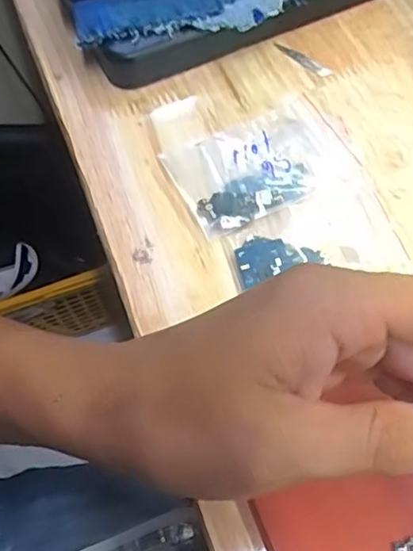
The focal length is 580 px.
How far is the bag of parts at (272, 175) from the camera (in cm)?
30.5
